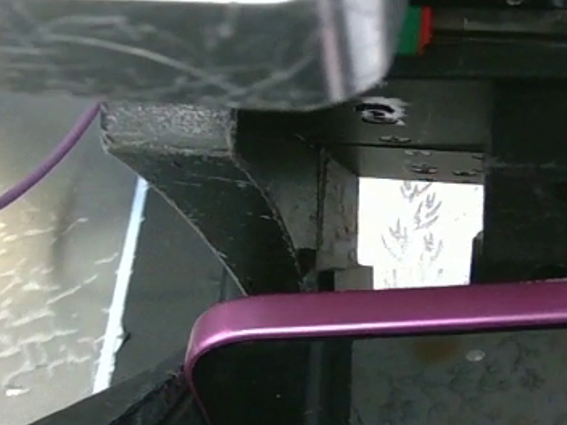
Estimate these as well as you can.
Compare the depth of pixel (x=20, y=127) and pixel (x=248, y=417); which is closer to the camera?
1) pixel (x=20, y=127) 2) pixel (x=248, y=417)
2
What's the camera depth reading for pixel (x=271, y=229)?
1) 12.4 centimeters 2) 41.5 centimeters 3) 22.6 centimeters
1
Check if pixel (x=82, y=214) is closer to camera than pixel (x=206, y=121).
1) Yes 2) No
2
I want the one farther from the camera, pixel (x=121, y=124) or pixel (x=456, y=276).
1) pixel (x=456, y=276) 2) pixel (x=121, y=124)
1
Give me the direct distance from pixel (x=271, y=229) to pixel (x=20, y=127).
1) 46.0 centimeters 2) 30.5 centimeters
1
Straight-line distance, pixel (x=248, y=417) to pixel (x=456, y=276)?
1) 29.2 centimeters 2) 49.3 centimeters 3) 17.3 centimeters
1
